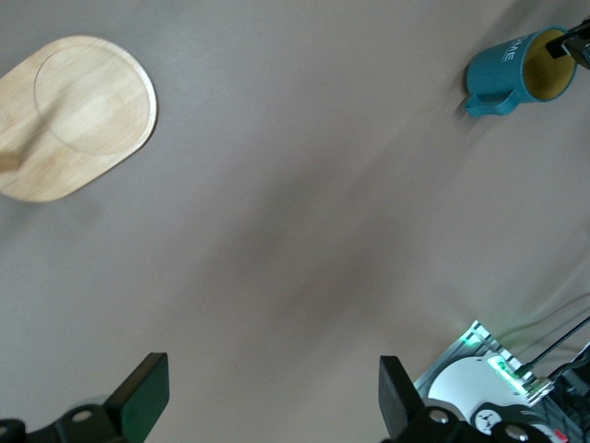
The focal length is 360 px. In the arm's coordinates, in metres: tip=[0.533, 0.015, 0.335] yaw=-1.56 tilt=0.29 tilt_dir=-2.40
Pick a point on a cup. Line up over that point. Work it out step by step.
Cup: at (513, 73)
Where the gripper would land: (240, 200)
Offset right in the picture ~ 0.327 m
Offset up in the picture ~ 0.151 m
Picture right, in the arm's axes = (cos(yaw), sin(yaw)) = (cos(-1.56), sin(-1.56)) = (0.011, -1.000)
Picture up, in the arm's axes = (-sin(yaw), cos(yaw)) = (1.000, 0.011)
Move = offset right * picture right + offset up * picture up = 0.327 * (0.011, -1.000) + 0.151 * (1.000, 0.011) = (0.155, -0.325) m
New position = tip + move = (0.533, 0.015) + (0.155, -0.325) = (0.688, -0.310) m
Distance to move = sqrt(0.155**2 + (-0.325)**2) = 0.360 m
Lined up to begin with (within 0.02 m)? 0.360 >= 0.02, so no
